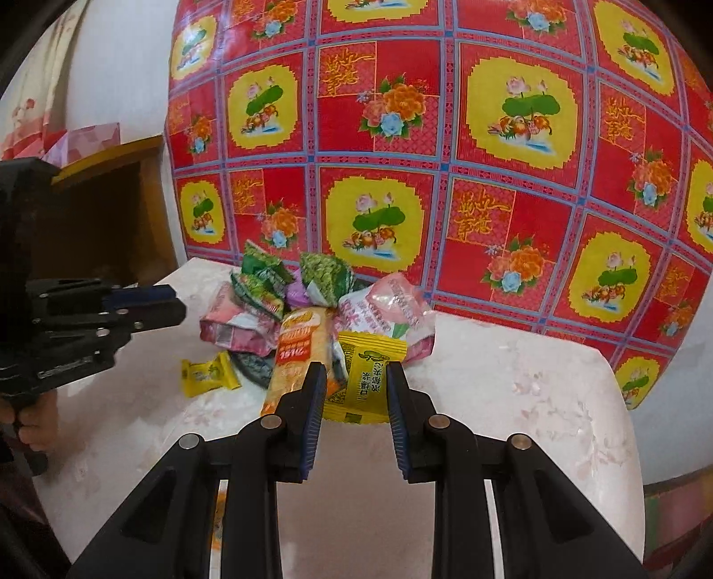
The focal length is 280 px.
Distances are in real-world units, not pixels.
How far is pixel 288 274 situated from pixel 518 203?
234mm

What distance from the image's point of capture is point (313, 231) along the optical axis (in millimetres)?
332

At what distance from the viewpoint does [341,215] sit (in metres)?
0.308

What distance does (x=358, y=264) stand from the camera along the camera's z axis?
0.333 m

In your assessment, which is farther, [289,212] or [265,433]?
[289,212]

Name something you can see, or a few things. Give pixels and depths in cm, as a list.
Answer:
- yellow sachet [368,379]: 12.3 cm

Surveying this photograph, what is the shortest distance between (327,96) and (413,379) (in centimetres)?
29.5

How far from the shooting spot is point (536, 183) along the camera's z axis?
0.207 meters

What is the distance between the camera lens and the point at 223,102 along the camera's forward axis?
0.270 m

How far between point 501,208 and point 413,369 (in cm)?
17.9

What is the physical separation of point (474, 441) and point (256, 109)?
1.237ft

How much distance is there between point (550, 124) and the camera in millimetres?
170

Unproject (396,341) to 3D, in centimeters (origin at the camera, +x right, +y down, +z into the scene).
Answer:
(1.9, 2.0, 13.0)

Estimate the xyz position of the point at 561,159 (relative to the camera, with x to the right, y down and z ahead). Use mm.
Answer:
(196, -134, 183)

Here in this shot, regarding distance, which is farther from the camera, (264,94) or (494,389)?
(264,94)

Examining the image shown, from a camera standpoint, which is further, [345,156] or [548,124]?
[345,156]

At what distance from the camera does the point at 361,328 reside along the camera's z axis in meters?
0.198

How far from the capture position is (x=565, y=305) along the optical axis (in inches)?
9.95
